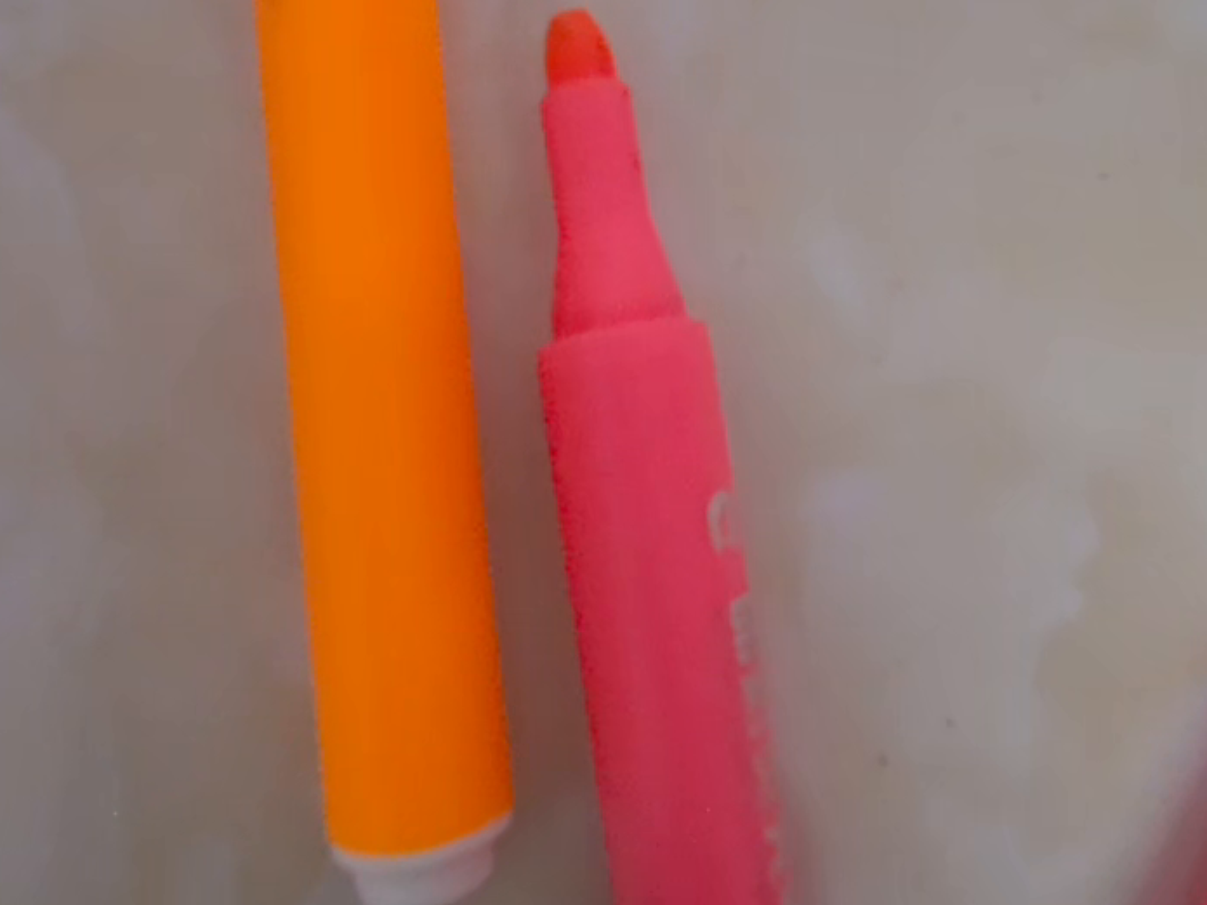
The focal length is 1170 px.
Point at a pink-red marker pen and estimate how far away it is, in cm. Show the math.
Location: (655, 619)
Opposite edges: (593, 746), (756, 721)
Apparent span = √((756 - 593)² + (746 - 721)²) = 165 px
Actual span ≈ 1.4 cm
Depth = focal length × actual span / apparent span = 1170 × 1.4 / 165 = 9.9 cm
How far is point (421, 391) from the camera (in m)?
0.095
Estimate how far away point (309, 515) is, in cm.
9.5
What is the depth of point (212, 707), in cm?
10.5
